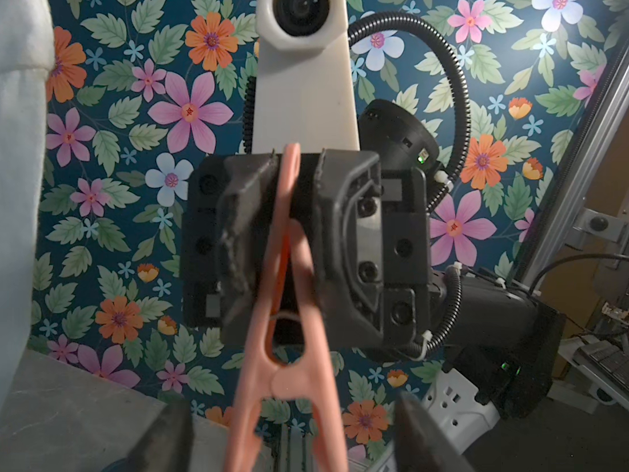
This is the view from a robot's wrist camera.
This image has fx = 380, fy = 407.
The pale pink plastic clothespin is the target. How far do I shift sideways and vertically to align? right 0.003 m, then up 0.008 m
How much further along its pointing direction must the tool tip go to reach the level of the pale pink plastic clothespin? around 0.007 m
